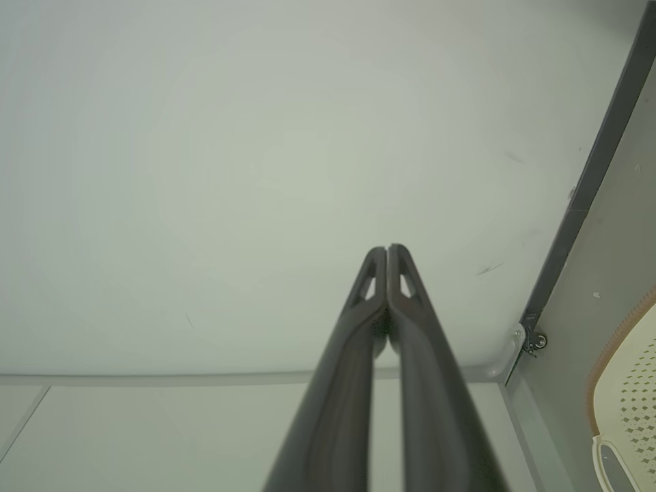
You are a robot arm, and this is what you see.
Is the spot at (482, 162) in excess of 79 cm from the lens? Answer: No.
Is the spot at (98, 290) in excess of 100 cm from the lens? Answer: No.
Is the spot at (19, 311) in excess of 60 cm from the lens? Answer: Yes.
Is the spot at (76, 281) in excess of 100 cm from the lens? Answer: No.
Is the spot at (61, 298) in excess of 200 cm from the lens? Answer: No.
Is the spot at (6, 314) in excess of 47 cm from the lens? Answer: Yes.
